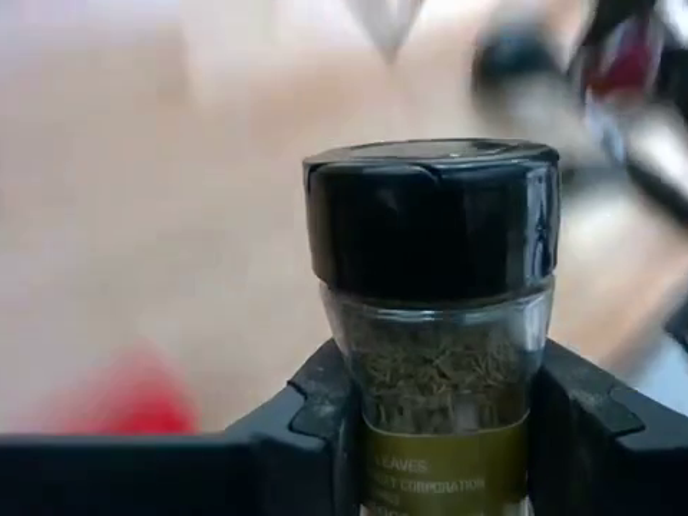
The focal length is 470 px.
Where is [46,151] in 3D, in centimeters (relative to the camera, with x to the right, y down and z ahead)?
(-18.0, -6.5, 30.0)

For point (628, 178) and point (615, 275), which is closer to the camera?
point (615, 275)

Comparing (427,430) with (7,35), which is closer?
(427,430)

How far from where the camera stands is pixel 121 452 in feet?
0.120

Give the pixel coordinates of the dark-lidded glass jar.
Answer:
(432, 273)

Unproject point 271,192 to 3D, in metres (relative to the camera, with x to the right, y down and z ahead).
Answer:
(-0.051, -0.047, 0.339)

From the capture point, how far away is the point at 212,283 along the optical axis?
12.21 inches

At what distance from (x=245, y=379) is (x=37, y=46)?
25.1 cm

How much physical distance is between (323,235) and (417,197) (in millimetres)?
17

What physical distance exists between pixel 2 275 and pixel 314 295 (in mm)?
179

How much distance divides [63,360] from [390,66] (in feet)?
1.077

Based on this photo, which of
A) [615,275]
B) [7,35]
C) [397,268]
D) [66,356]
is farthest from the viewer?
[615,275]

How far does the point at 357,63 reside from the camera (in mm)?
396

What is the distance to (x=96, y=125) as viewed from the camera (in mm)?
314

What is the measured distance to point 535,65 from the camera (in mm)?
416

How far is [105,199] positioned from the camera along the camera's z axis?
303 millimetres

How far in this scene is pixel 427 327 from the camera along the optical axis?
0.221ft

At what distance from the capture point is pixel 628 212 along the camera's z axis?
459 mm
